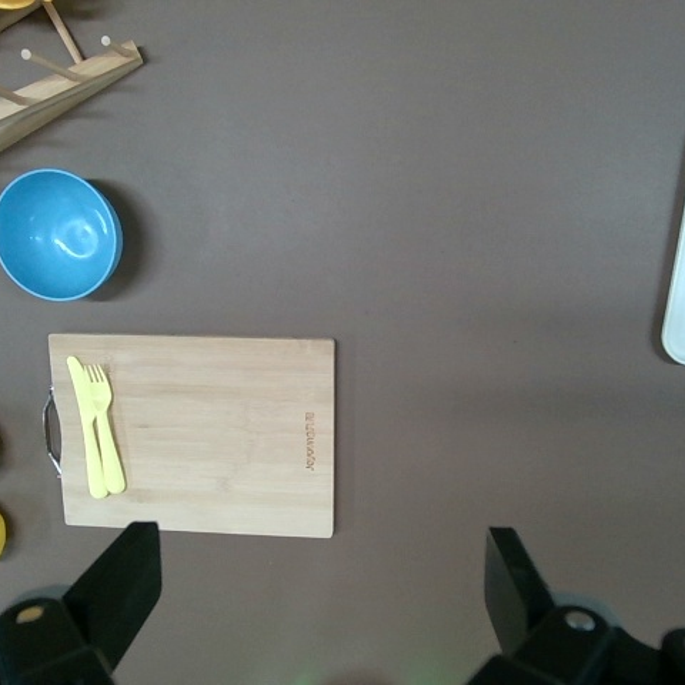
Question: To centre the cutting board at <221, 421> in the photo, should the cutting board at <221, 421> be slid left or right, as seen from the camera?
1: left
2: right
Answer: 2

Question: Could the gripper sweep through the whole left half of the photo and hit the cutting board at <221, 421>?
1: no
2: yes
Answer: 2

